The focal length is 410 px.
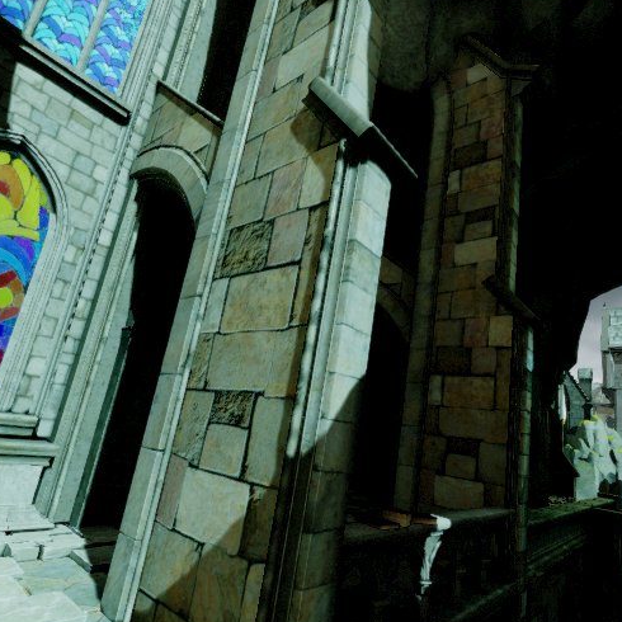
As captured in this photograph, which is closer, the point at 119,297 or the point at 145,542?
the point at 145,542

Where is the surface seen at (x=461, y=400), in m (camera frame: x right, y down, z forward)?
(3.23, 1.93, 8.32)

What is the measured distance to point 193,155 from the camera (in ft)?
22.2

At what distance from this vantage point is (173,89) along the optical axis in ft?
27.3

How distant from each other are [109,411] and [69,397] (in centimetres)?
73

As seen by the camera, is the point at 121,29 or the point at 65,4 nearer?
the point at 65,4

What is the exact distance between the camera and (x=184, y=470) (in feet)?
14.1

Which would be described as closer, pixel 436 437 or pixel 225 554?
pixel 225 554

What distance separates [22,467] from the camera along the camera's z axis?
6.52 meters

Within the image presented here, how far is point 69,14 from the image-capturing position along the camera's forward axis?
13743 mm

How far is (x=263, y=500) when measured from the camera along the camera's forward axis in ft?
11.2

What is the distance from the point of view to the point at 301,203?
4.39 metres

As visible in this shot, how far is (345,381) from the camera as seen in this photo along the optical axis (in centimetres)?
359

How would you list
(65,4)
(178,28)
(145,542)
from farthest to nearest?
(65,4), (178,28), (145,542)

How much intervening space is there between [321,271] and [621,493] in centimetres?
4268

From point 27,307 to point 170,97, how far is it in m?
4.76

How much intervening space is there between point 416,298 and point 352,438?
6790mm

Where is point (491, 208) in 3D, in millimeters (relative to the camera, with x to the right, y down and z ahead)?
(4271, -2382, 9306)

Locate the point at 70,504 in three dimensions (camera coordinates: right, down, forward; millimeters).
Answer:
(-3922, 3208, 6939)

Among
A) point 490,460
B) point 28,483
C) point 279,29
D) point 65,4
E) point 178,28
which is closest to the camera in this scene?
point 279,29

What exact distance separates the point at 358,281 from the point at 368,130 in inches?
55.5

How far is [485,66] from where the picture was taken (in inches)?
426

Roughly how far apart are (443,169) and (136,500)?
32.7 feet
